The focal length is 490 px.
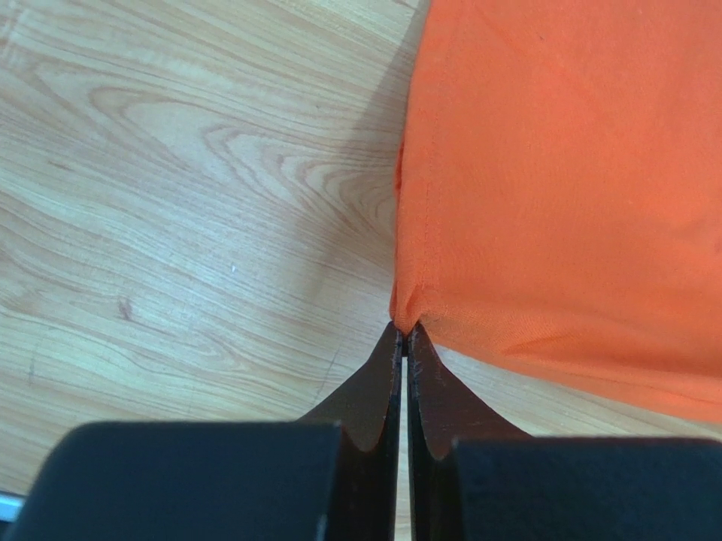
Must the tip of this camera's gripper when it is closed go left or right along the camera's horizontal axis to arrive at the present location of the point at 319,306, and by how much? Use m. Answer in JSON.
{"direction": "left", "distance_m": 0.032}

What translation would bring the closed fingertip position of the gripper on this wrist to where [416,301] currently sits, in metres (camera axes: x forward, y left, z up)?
(0.070, -0.012, 0.006)

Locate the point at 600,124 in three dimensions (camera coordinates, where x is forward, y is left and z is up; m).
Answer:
(0.222, -0.114, 0.070)

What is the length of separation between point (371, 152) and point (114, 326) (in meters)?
0.130

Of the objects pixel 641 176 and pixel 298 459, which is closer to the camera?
pixel 298 459

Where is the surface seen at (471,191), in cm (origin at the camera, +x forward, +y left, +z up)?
(22.1, -5.1, 3.6)

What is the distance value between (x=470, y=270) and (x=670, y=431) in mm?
155

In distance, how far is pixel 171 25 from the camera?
19.8cm

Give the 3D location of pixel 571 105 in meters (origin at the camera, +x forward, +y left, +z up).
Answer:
(0.220, -0.099, 0.077)

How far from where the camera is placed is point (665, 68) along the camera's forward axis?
220 millimetres

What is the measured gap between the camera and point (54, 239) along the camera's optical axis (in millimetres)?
203

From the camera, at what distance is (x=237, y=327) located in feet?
0.712

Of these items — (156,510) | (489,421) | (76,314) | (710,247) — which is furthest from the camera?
(710,247)

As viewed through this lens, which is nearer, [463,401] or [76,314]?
[463,401]

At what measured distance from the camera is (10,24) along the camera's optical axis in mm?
192

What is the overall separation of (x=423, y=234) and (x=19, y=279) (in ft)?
0.539

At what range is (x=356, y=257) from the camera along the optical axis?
0.219 metres

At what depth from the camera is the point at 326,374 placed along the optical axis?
0.737ft

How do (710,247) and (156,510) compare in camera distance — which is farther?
(710,247)

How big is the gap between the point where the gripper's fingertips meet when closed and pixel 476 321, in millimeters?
87

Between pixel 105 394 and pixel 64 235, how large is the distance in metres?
0.068

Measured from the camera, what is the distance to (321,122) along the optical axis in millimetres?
210

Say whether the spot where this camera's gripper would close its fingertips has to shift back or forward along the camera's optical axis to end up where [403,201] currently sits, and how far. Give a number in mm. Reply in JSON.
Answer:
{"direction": "forward", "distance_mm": 69}

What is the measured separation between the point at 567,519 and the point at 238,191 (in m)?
0.198

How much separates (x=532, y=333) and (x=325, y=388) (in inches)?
4.00

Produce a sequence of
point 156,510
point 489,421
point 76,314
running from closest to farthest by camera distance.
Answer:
point 156,510 < point 489,421 < point 76,314

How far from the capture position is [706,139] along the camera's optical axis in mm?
227
